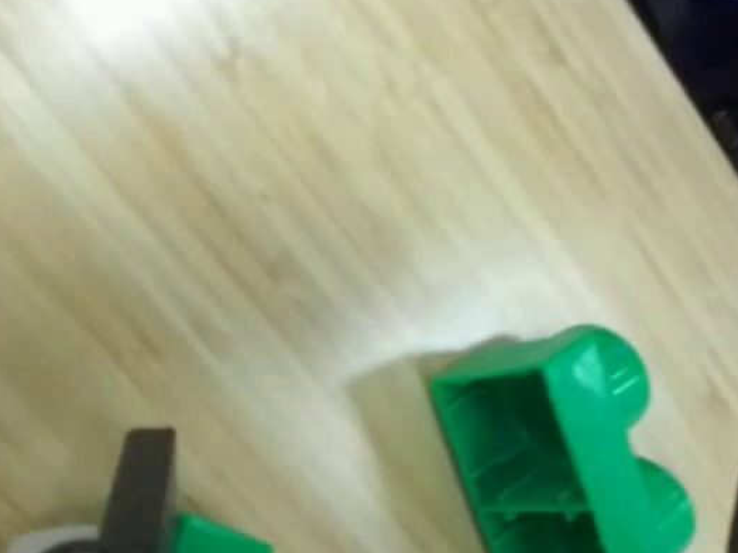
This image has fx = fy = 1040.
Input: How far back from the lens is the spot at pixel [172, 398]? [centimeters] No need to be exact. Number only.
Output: 19
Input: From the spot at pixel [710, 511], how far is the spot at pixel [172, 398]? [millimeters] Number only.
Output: 149
